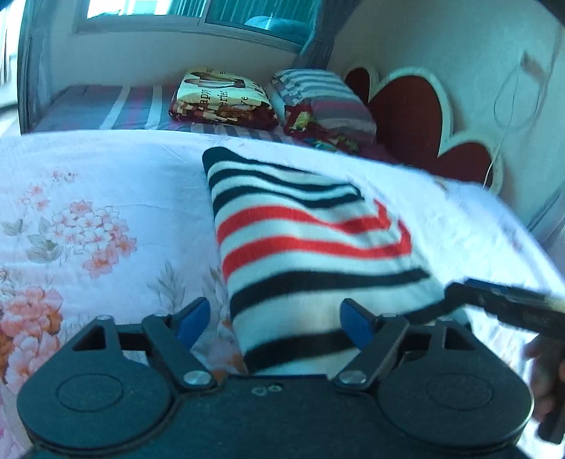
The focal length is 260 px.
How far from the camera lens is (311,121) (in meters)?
1.235

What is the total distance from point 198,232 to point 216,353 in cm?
11.4

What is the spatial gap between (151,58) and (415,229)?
1.688 m

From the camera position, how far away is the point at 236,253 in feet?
0.637

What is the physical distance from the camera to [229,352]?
0.535 feet

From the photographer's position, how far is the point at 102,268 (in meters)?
0.168

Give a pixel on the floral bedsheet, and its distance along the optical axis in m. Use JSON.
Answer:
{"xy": [88, 219], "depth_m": 0.189}

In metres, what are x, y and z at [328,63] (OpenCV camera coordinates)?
(0.392, -1.311, 1.601)

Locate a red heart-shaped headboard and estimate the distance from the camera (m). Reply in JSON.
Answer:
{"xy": [417, 112], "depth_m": 1.248}

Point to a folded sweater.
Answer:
(310, 254)

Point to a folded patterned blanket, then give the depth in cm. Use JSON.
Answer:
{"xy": [222, 99], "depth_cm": 101.6}

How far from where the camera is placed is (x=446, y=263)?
12.91 inches

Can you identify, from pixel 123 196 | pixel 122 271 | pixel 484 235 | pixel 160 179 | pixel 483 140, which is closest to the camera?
pixel 122 271

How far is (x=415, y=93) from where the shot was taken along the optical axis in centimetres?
122.3

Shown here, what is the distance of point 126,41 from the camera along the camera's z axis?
1.039 m

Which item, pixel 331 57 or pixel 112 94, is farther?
pixel 331 57

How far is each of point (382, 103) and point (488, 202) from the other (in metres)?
1.109

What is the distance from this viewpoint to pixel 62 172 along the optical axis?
213 millimetres

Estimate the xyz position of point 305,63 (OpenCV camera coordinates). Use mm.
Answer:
(210, -1250, 1555)

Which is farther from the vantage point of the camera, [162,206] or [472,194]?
[472,194]

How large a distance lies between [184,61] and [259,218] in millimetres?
1648
